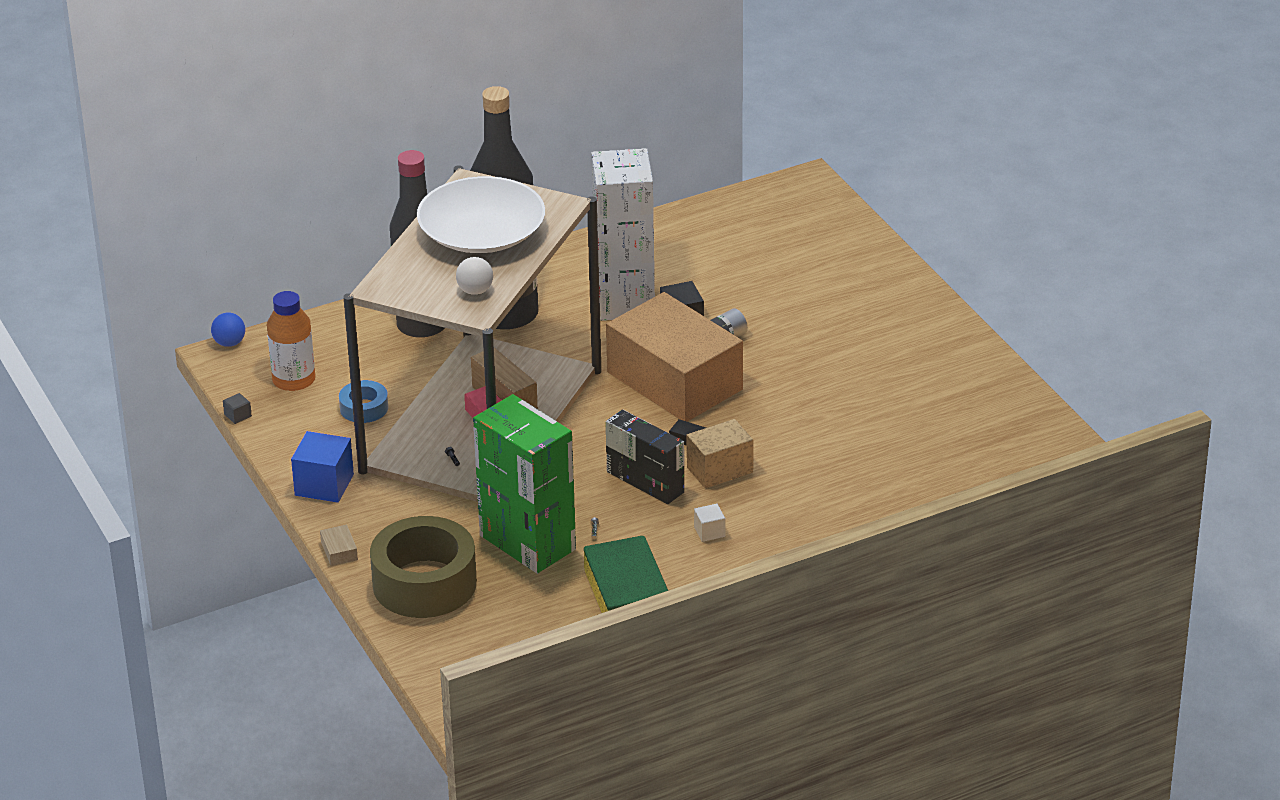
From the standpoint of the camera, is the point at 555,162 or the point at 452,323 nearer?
the point at 452,323

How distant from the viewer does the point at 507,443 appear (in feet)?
11.539

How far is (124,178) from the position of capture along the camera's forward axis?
13.265 feet

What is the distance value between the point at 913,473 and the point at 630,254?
43.9cm

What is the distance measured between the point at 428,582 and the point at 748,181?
2.919 ft

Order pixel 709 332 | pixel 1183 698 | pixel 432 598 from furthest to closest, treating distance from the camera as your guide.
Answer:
pixel 1183 698, pixel 709 332, pixel 432 598

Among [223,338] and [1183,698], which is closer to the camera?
[223,338]

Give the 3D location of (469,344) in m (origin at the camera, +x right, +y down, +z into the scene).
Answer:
(-0.197, -0.064, 3.904)

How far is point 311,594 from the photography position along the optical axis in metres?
4.510

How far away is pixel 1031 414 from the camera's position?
379.8 centimetres

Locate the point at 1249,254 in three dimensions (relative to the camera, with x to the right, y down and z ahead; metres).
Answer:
(0.923, -0.220, 5.104)

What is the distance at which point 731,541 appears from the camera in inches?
142.88

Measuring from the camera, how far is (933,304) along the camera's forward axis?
13.022ft

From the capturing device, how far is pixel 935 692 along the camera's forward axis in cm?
359.2

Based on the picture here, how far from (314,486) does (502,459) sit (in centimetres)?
26.0

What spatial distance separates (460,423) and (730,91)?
0.816 m

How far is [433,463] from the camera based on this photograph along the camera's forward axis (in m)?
3.729
